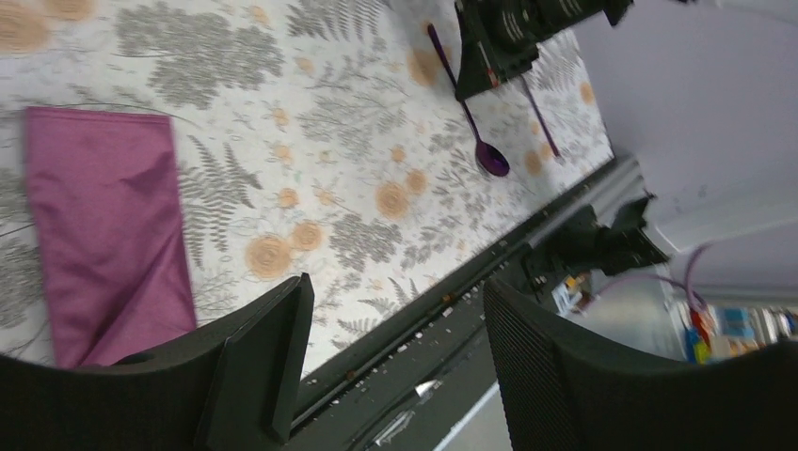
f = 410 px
Seen from the wrist camera, the shiny cloth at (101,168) is offset from the fingertips by 0.209m left.
Measured left/right from the fingertips, the spoon at (491,159) sits 0.121m right.
Ignoring sideways offset, the spoon at (491,159) is ahead of the fingertips along the tool axis by 0.332m.
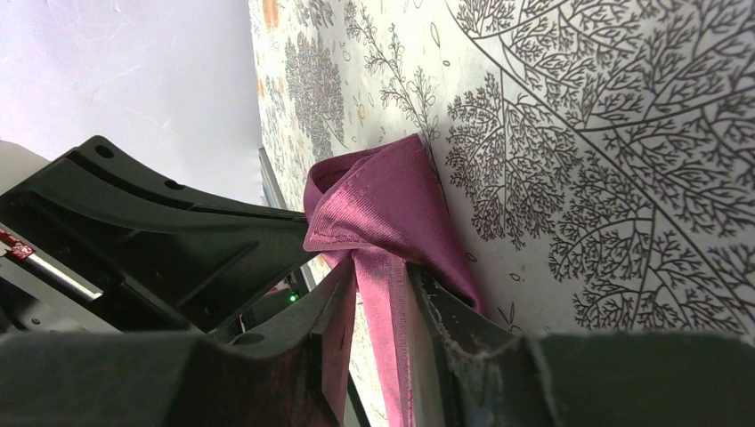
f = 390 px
Seen from the wrist camera, the cloth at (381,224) is offset from the fingertips by 0.001m right.
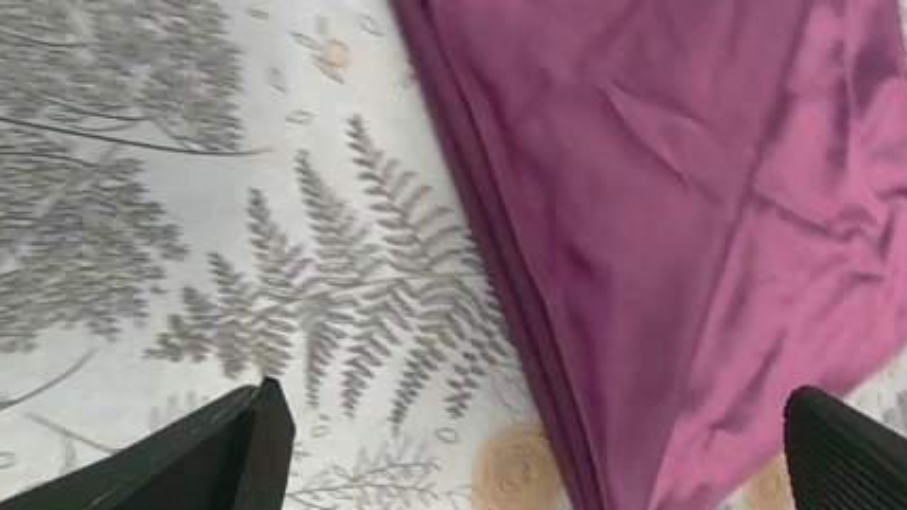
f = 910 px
Seen from the wrist camera, the cloth at (660,49) is offset from the fingertips by 0.044m right.
